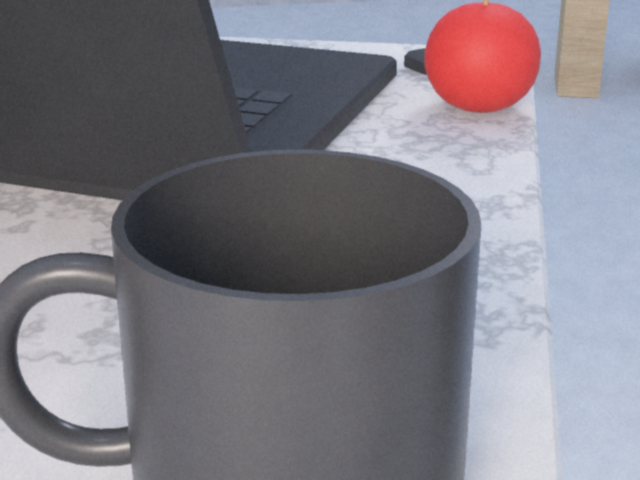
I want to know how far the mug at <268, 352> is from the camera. about 0.233 metres
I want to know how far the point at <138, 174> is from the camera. about 0.477 metres
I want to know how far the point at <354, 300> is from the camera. about 0.230 metres
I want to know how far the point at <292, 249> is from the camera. about 0.316 metres
